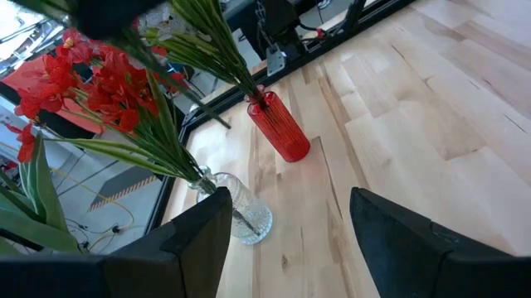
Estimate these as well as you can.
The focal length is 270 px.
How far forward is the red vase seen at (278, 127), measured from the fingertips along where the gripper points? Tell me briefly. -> 0.297 m in the pointing direction.
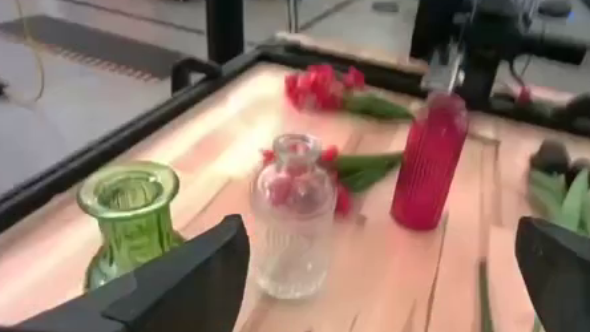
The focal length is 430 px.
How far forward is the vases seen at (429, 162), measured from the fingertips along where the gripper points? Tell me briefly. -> 0.274 m in the pointing direction.
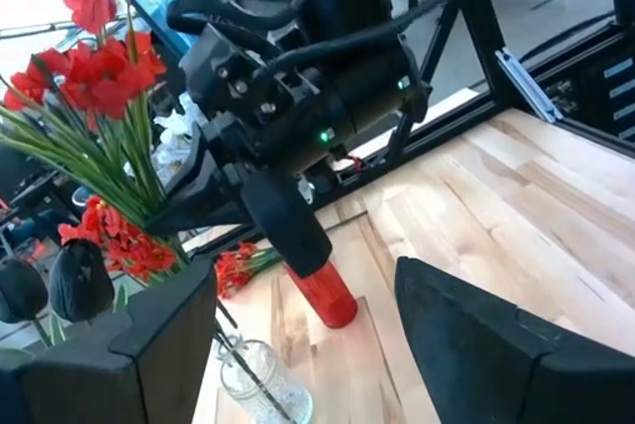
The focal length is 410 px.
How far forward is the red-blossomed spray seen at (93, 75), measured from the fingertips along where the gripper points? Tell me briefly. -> 0.139 m in the pointing direction.
